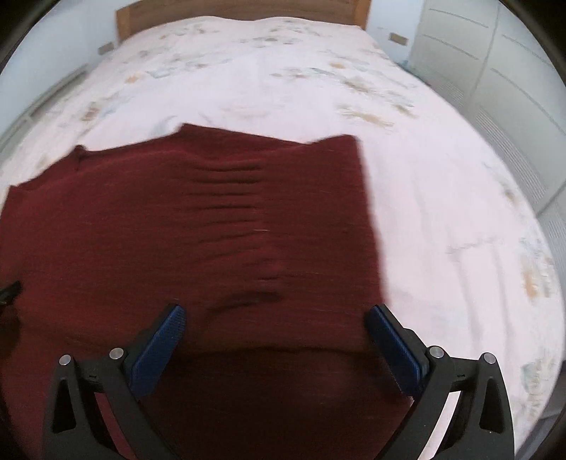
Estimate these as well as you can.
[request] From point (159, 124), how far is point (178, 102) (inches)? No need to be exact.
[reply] 3
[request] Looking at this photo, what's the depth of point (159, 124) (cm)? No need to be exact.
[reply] 22
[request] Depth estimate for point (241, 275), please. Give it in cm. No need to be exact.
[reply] 12
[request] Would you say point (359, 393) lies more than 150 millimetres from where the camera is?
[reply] Nope
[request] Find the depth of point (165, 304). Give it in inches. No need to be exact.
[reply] 4
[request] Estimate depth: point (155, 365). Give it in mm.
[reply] 66
